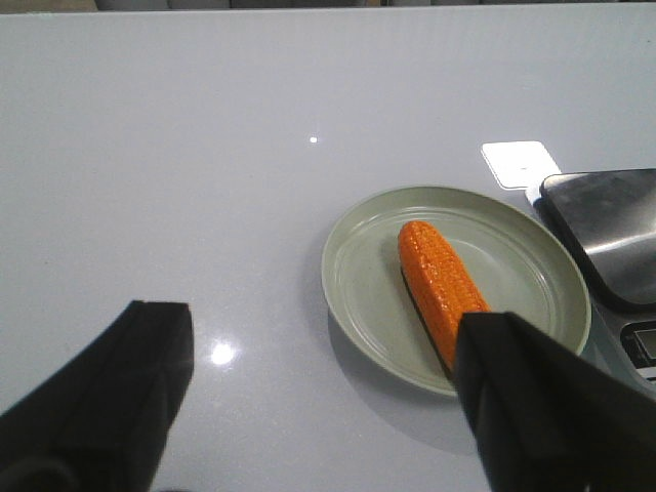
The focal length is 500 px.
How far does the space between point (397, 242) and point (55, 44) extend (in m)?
0.54

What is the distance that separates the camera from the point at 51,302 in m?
0.38

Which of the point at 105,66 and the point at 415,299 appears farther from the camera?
the point at 105,66

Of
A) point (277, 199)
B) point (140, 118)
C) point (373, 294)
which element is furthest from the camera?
point (140, 118)

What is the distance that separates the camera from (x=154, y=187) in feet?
1.56

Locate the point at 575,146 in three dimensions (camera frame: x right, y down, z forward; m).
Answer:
(0.266, -0.083, 0.546)

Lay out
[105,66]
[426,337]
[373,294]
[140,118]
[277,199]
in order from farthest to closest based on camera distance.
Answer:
[105,66]
[140,118]
[277,199]
[373,294]
[426,337]

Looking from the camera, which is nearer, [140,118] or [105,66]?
[140,118]

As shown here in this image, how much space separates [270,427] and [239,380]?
0.04 meters

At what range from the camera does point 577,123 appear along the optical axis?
57.8 centimetres

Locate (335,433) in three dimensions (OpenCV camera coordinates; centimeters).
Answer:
(0.4, 13.4, 32.2)

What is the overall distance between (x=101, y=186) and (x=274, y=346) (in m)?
0.24

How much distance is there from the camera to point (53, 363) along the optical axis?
0.35 metres

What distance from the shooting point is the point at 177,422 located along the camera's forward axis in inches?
12.70

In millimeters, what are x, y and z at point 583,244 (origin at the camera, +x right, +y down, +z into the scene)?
(197, 16, 392)

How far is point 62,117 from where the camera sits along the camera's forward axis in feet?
1.80

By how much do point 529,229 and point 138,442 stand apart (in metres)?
0.40

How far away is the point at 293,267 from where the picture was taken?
41.3 centimetres

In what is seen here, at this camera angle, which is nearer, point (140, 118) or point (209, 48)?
point (140, 118)

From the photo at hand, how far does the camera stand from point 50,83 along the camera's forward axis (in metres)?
0.59

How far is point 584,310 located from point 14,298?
0.42 metres

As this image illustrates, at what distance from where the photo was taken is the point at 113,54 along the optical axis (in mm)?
646

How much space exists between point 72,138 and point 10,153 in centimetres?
5.7
